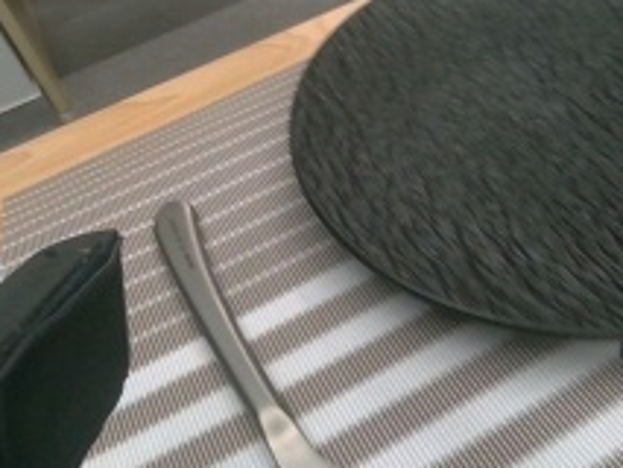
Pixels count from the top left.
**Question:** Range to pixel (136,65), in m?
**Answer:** Somewhere near 1.412 m.

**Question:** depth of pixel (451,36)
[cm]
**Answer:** 28.3 cm, roughly.

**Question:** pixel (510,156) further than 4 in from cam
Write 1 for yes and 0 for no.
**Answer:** 1

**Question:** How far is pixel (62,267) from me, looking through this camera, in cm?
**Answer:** About 8.5 cm from the camera.

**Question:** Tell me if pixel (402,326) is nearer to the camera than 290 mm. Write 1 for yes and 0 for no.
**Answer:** 1

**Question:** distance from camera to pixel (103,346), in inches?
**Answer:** Maybe 3.5 in.

